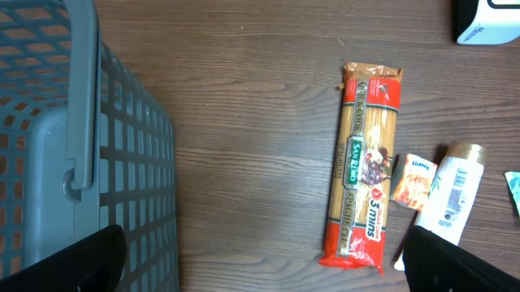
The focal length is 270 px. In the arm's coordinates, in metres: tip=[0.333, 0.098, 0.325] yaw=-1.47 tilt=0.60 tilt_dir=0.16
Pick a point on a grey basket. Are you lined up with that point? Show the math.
Grey basket: at (87, 161)
Spot straight below the gripper: (267, 196)
Offset right in the picture ≈ -0.105 m
Offset up in the picture ≈ 0.032 m
Picture right, in the arm's axes = (cos(yaw), sin(yaw)) = (cos(-1.47), sin(-1.47)) = (0.101, -0.995)
Picture up, in the arm's axes = (-sin(yaw), cos(yaw)) = (0.995, 0.101)
Move = offset right × picture right + offset up × picture up = -0.105 × (0.101, -0.995) + 0.032 × (0.995, 0.101) = (0.021, 0.108) m
Goal = tip + move = (0.333, 0.098) + (0.021, 0.108) = (0.354, 0.206) m
Length of the move = √(0.021² + 0.108²) = 0.110 m
Lined up (within 0.02 m)? 0.110 ≥ 0.02, so no
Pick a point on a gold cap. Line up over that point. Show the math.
Gold cap: at (468, 151)
Spot straight below the gripper: (267, 196)
Offset right in the picture ≈ 0.286 m
Offset up in the picture ≈ 0.070 m
Picture right, in the arm's axes = (cos(yaw), sin(yaw)) = (cos(-1.47), sin(-1.47)) = (0.101, -0.995)
Picture up, in the arm's axes = (-sin(yaw), cos(yaw)) = (0.995, 0.101)
Move = offset right × picture right + offset up × picture up = 0.286 × (0.101, -0.995) + 0.070 × (0.995, 0.101) = (0.099, -0.277) m
Goal = tip + move = (0.333, 0.098) + (0.099, -0.277) = (0.432, -0.179) m
Length of the move = √(0.099² + (-0.277)²) = 0.294 m
Lined up to begin with (within 0.02 m)? 0.294 ≥ 0.02, so no
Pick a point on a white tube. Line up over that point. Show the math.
White tube: at (443, 216)
Spot straight below the gripper: (267, 196)
Offset right in the picture ≈ 0.254 m
Offset up in the picture ≈ -0.023 m
Picture right, in the arm's axes = (cos(yaw), sin(yaw)) = (cos(-1.47), sin(-1.47)) = (0.101, -0.995)
Picture up, in the arm's axes = (-sin(yaw), cos(yaw)) = (0.995, 0.101)
Move = offset right × picture right + offset up × picture up = 0.254 × (0.101, -0.995) + (-0.023) × (0.995, 0.101) = (0.003, -0.255) m
Goal = tip + move = (0.333, 0.098) + (0.003, -0.255) = (0.336, -0.157) m
Length of the move = √(0.003² + (-0.255)²) = 0.255 m
Lined up to begin with (within 0.02 m)? 0.255 ≥ 0.02, so no
